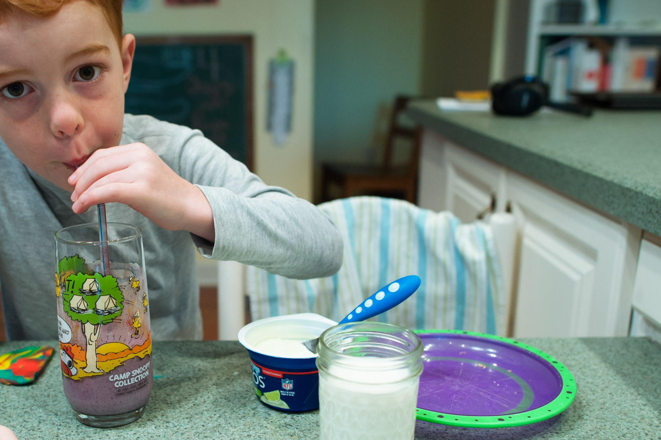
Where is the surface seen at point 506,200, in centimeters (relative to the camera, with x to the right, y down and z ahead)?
(36, -4, 148)

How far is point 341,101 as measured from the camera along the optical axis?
15.7ft

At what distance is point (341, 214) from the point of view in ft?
3.52

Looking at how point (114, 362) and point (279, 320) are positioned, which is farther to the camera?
point (279, 320)

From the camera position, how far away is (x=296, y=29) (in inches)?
119

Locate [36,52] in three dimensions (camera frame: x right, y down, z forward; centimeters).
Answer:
(-27, -15, 60)

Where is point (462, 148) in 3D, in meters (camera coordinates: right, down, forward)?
(0.34, -0.18, 1.85)

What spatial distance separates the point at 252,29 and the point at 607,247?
2270mm

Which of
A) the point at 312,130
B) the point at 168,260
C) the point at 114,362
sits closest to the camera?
the point at 114,362

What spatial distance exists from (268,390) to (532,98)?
1.40m

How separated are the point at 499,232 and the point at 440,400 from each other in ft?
1.70

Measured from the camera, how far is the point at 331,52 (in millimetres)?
4688

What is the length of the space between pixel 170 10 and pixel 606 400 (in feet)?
8.82

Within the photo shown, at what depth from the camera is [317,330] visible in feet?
2.22

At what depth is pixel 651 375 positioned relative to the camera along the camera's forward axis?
28.2 inches

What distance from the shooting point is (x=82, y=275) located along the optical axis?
1.73ft

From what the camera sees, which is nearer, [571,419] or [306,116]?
[571,419]

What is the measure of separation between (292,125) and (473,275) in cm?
216

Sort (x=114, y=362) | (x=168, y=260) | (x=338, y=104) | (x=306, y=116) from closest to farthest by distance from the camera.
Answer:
1. (x=114, y=362)
2. (x=168, y=260)
3. (x=306, y=116)
4. (x=338, y=104)

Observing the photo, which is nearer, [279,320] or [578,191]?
[279,320]

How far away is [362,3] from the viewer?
471cm

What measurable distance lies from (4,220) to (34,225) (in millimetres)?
38

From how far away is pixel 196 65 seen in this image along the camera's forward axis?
3.01 metres
